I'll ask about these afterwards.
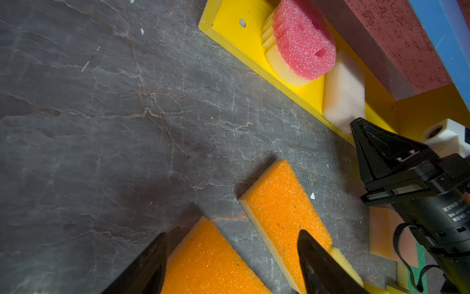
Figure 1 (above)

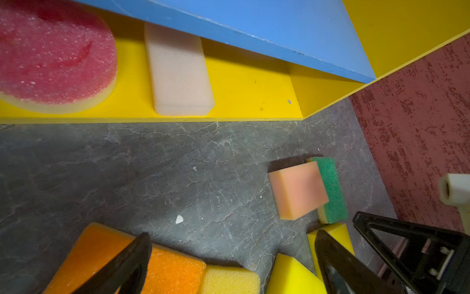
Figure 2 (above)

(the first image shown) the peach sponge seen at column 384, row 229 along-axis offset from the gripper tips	120 mm
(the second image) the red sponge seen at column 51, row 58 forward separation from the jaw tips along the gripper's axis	89 mm
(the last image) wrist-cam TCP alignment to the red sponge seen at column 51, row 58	145 mm to the left, 87 mm up
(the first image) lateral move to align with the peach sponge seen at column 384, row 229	249 mm to the right
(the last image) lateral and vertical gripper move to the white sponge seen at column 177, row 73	65 mm to the left, 71 mm up
